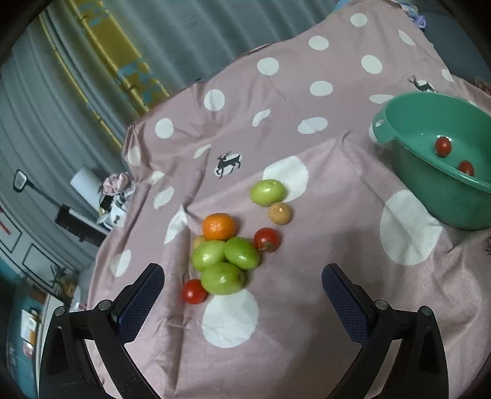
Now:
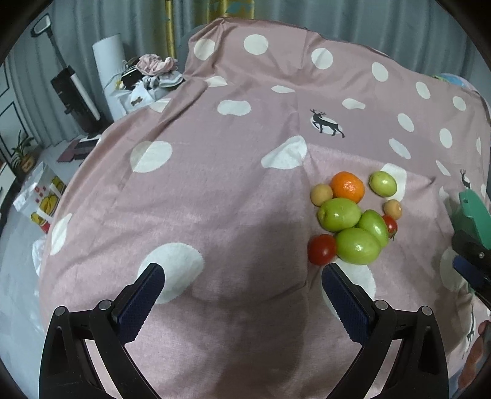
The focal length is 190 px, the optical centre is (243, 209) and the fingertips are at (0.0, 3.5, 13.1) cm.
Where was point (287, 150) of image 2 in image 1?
[171, 225]
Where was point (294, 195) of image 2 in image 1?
[171, 259]
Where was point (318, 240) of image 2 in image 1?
[186, 287]
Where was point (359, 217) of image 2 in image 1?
[221, 251]
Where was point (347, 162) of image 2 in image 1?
[232, 195]
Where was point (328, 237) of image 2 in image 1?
[193, 281]
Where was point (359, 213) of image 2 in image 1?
[219, 248]
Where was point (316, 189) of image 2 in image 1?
[194, 243]
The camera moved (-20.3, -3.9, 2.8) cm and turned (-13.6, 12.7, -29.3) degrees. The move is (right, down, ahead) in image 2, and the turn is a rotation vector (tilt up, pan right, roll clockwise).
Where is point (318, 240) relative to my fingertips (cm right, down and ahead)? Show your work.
Match in image 1: (186, 287)
Lens distortion: too large to triangulate
Depth ≈ 16.2 cm
Right of the camera ≈ 6.9 cm
Down from the camera ≈ 2.8 cm
Offset = (right, down, depth) − fingertips = (6.9, 2.8, 16.2) − (0.0, 3.5, 13.1) = (6.9, -0.7, 3.1) cm
If I closed now, would that point be between the fingertips? no
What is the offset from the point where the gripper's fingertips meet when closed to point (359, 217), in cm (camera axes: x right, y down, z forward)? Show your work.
Match in image 1: (221, 251)
Lens distortion: too large to triangulate
Depth ≈ 17.3 cm
Right of the camera ≈ 12.2 cm
Down from the camera ≈ 0.8 cm
Offset = (right, down, depth) − fingertips = (12.2, 0.8, 17.3) − (0.0, 3.5, 13.1) = (12.2, -2.7, 4.2) cm
If I closed now, would that point be between the fingertips? no
